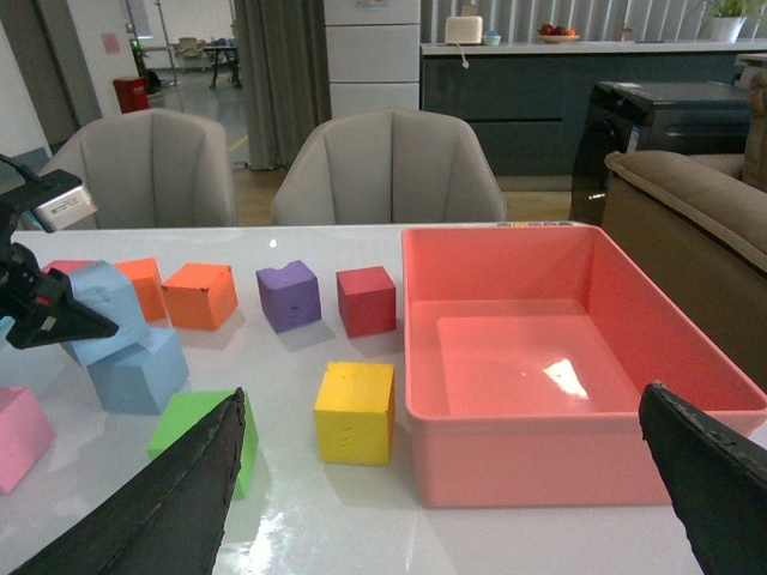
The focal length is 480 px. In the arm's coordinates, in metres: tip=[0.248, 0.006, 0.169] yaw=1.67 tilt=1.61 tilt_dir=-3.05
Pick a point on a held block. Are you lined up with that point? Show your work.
Held block: at (103, 304)
Going straight down, the gripper lands: below the picture
Error right in the picture ≈ -0.250 m
Error up in the picture ≈ 0.272 m
Picture right, in the arm's axes = (cos(yaw), sin(yaw)) = (cos(1.67), sin(1.67)) = (-0.099, 0.995)
Picture up, in the arm's axes = (-sin(yaw), cos(yaw)) = (-0.995, -0.099)
Move = error right * picture right + error up * picture up = -0.250 * (-0.099, 0.995) + 0.272 * (-0.995, -0.099) = (-0.246, -0.276) m
Target = tip + move = (0.248, 0.006) + (-0.246, -0.276) = (0.002, -0.270) m
Distance to move = sqrt((-0.246)^2 + (-0.276)^2) = 0.370 m
Lined up (within 0.02 m)? 0.370 >= 0.02, so no
